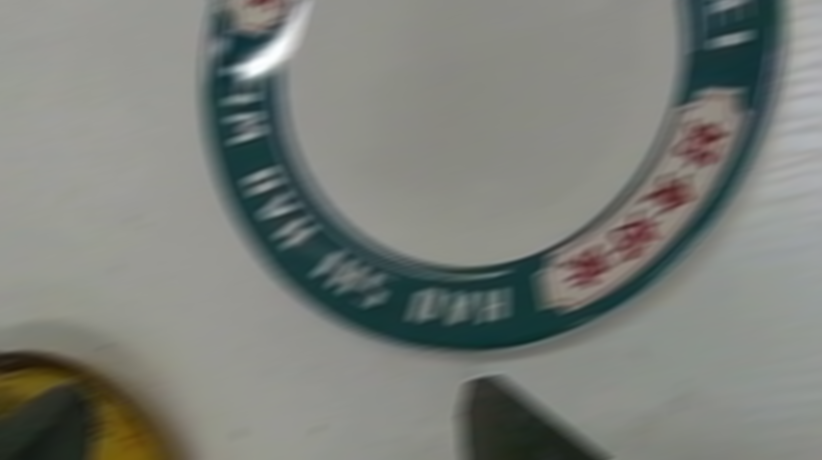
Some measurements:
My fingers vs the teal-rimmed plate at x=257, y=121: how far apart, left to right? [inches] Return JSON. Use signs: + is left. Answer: {"left_in": 0.5}
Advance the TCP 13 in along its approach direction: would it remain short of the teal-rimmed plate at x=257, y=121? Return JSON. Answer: {"estimate": false}
